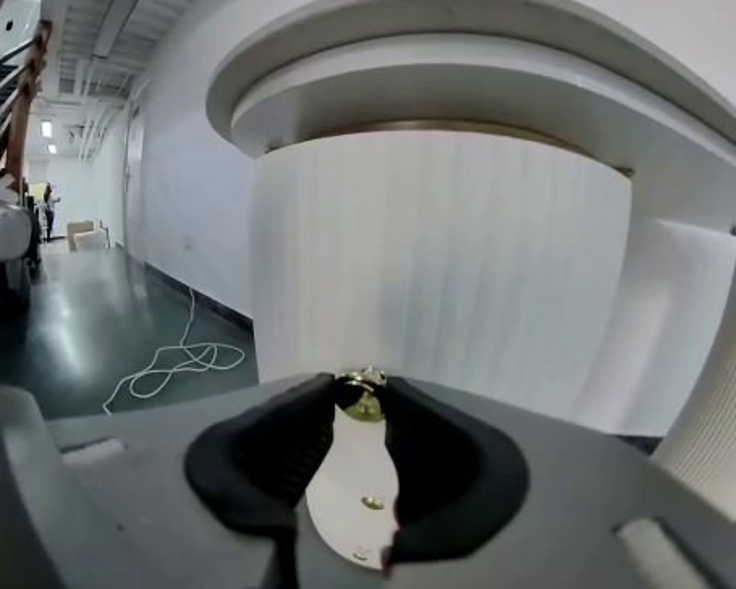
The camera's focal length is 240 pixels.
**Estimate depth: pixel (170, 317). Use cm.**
Roughly 127.4 centimeters.

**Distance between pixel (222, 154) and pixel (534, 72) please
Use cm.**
They're about 139.4 centimeters apart.

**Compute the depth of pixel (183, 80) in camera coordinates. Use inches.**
Around 42.6 inches.

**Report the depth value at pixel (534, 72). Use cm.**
The camera is 6.3 centimeters from pixel (534, 72).

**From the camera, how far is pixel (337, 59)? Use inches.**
About 3.2 inches.

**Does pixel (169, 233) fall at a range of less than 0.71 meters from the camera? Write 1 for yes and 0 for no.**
0

